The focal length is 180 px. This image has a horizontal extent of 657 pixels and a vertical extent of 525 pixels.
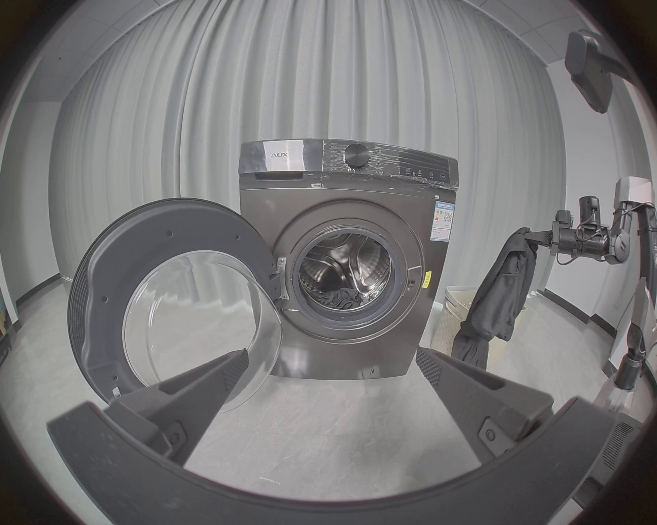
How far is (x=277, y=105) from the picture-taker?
0.740 meters

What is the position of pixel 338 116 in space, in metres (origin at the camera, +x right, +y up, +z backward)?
(0.058, 0.798, -0.811)

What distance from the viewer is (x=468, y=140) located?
81.9cm

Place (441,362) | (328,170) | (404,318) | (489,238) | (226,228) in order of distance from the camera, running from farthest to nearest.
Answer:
(489,238), (404,318), (328,170), (226,228), (441,362)

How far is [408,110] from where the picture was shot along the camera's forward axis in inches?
31.62

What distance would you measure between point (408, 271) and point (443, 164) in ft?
1.068

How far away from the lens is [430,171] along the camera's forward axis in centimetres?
40.2

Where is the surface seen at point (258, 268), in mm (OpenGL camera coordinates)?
(-161, -14, -398)

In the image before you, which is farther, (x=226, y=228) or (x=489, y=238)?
(x=489, y=238)

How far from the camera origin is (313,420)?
0.502 meters

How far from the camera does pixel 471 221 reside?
3.467 ft

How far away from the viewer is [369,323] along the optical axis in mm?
568

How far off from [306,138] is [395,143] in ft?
2.429

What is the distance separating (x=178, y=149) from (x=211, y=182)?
323 mm

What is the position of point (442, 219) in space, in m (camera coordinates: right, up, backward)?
(0.326, 0.122, -0.449)

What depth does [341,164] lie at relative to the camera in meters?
0.399

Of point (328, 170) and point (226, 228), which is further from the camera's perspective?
point (328, 170)

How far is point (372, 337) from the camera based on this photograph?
1.915ft

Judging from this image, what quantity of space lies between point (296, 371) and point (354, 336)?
288 mm

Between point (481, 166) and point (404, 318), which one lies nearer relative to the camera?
point (404, 318)

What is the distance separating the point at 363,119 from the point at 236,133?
0.702 meters

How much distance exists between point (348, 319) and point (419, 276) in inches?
10.63

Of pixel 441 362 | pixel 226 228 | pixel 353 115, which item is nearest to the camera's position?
pixel 441 362
